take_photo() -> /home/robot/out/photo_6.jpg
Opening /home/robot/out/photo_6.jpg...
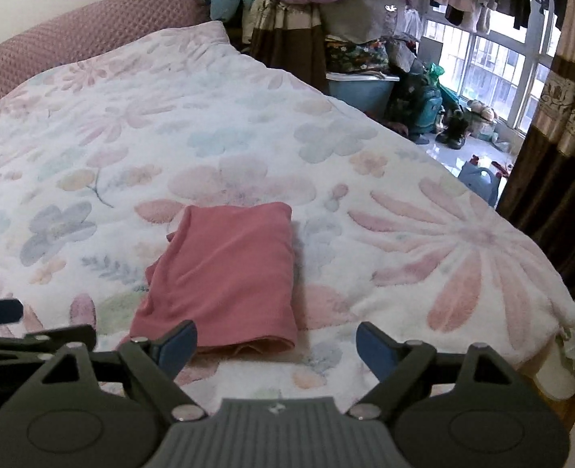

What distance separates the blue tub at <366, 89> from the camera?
1693 millimetres
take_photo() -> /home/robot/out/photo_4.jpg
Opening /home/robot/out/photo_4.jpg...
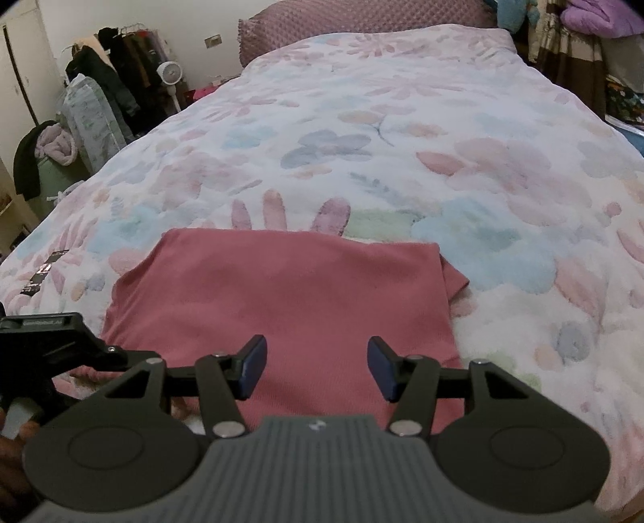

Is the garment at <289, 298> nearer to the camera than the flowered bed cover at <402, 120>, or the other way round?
the garment
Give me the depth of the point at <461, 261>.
301 millimetres
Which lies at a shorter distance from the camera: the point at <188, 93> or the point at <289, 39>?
the point at <289, 39>
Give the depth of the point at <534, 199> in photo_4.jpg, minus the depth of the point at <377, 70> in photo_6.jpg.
-1235 millimetres
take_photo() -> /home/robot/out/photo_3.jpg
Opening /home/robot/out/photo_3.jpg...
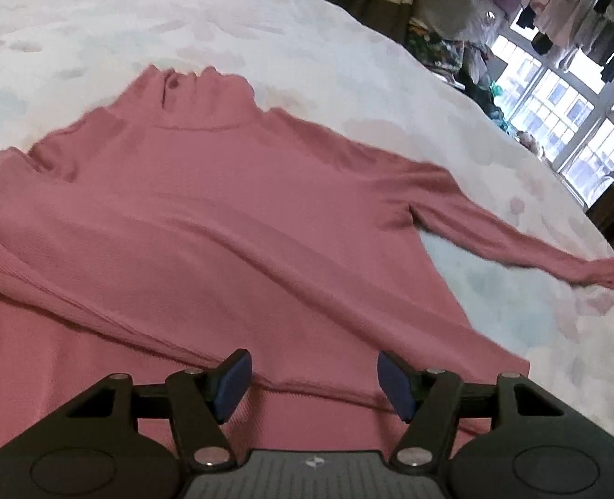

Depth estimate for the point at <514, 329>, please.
275 millimetres
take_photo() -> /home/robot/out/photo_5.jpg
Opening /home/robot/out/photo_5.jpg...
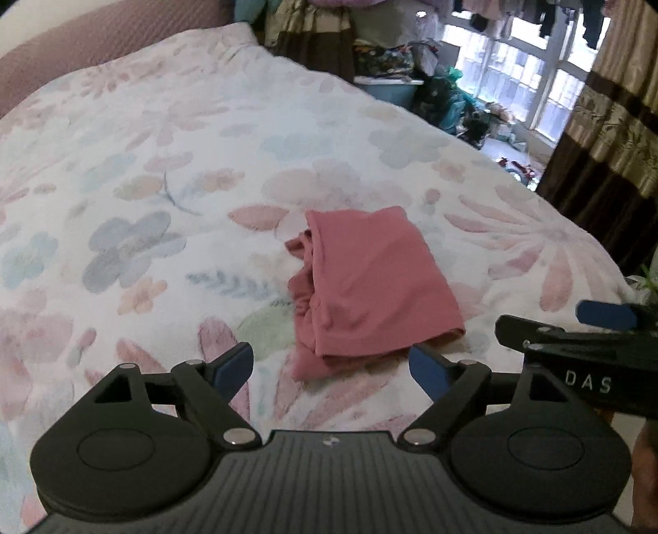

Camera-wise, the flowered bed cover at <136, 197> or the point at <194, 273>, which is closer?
the point at <194, 273>
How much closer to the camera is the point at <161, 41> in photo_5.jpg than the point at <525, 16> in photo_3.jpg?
367 millimetres
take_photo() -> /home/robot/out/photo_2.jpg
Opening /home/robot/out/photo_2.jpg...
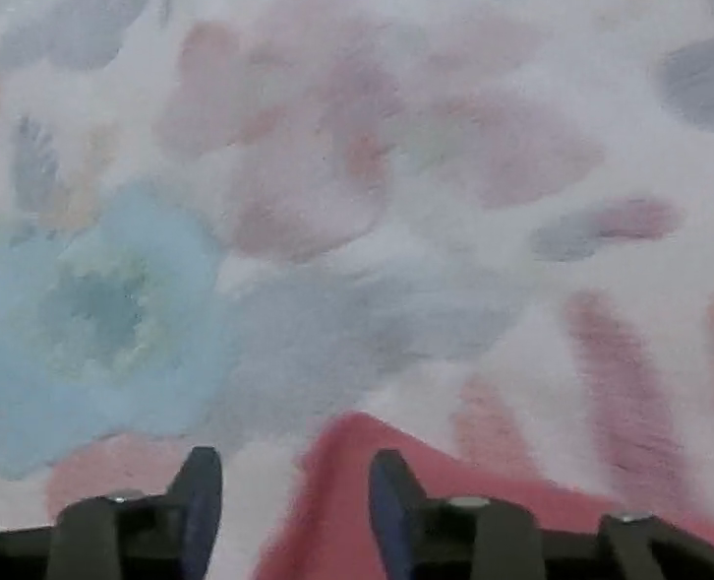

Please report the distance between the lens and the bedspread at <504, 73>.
408 millimetres
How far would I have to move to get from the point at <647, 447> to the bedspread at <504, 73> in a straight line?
241 millimetres
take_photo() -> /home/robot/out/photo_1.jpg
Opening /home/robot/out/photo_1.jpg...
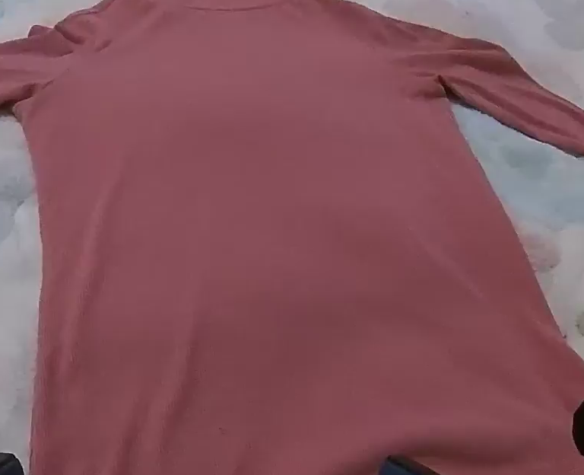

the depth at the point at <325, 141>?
414 millimetres
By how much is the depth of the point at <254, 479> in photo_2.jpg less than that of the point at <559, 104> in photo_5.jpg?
1364 millimetres
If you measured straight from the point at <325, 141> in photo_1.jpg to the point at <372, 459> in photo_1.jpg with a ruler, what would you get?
231 millimetres
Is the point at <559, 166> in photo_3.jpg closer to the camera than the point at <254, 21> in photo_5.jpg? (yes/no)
no
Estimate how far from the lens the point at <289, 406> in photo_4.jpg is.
217 millimetres
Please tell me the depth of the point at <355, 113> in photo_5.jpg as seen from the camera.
735 millimetres
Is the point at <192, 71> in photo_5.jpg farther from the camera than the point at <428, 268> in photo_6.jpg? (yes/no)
yes
